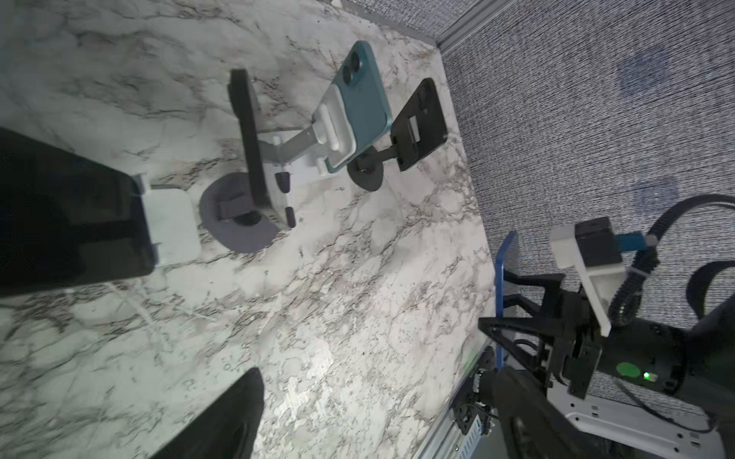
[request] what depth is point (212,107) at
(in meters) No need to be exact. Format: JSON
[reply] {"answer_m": 0.28}
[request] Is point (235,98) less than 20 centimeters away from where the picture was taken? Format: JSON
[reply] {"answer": true}
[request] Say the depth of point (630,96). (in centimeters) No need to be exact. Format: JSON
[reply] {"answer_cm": 52}
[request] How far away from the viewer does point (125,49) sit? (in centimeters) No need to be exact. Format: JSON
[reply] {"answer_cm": 24}
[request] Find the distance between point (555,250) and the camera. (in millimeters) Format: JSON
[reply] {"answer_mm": 231}
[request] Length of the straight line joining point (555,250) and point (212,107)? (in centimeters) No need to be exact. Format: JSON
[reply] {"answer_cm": 37}
